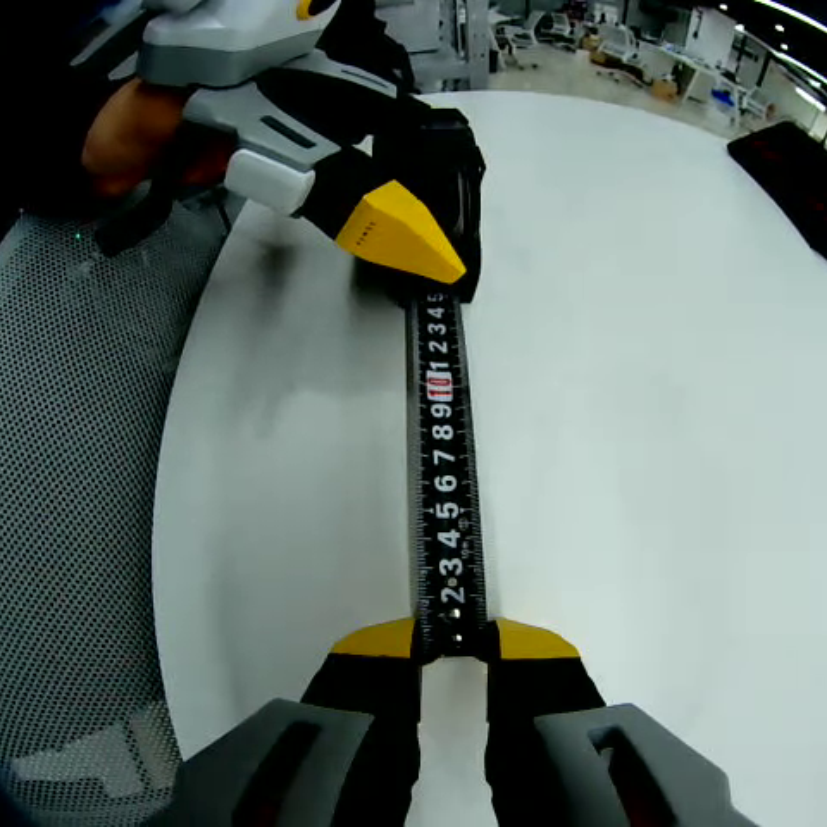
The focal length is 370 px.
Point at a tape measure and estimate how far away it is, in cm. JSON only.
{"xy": [448, 567], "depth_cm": 11.5}
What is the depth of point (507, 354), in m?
0.166
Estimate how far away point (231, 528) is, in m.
0.142
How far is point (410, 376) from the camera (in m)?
0.142
